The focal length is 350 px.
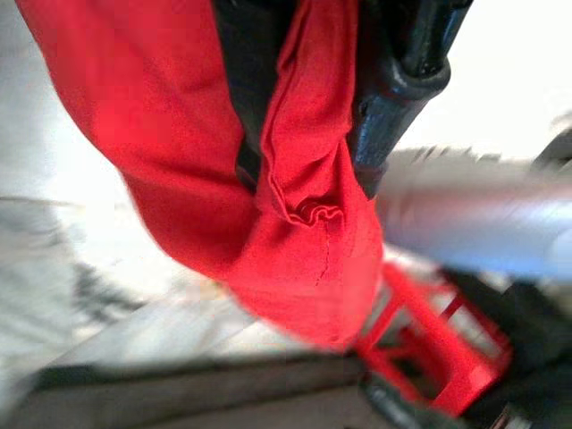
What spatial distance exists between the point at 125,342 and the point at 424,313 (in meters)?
0.84

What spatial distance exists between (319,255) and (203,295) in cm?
93.8

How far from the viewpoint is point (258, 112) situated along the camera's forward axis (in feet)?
0.21

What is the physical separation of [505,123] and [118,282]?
1.11 meters

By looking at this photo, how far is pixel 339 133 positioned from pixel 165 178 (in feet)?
0.23

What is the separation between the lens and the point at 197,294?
0.96 meters

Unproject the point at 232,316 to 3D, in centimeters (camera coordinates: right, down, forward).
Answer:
(-16.3, 30.6, 105.4)

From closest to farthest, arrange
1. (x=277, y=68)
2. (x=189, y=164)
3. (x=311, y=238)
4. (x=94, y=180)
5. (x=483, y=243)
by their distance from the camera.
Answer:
1. (x=277, y=68)
2. (x=311, y=238)
3. (x=189, y=164)
4. (x=483, y=243)
5. (x=94, y=180)

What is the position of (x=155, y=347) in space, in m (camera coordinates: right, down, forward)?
(-0.375, 0.378, 1.001)

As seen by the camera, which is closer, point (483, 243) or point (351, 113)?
point (351, 113)

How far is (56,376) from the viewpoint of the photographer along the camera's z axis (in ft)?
2.85

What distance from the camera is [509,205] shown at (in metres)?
0.21

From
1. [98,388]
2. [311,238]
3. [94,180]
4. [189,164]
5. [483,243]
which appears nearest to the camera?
[311,238]

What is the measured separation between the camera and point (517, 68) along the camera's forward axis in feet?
2.92

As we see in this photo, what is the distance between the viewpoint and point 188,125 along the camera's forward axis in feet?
0.32

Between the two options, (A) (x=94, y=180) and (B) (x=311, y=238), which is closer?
(B) (x=311, y=238)

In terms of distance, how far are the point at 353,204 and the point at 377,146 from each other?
0.01 meters

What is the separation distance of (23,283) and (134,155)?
87.2cm

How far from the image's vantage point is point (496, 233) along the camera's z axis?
0.718 feet

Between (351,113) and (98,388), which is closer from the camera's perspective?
(351,113)

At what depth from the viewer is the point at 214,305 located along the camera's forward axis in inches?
39.41

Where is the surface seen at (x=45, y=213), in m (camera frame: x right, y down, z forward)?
(-0.493, -0.004, 0.710)

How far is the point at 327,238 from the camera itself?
79 mm
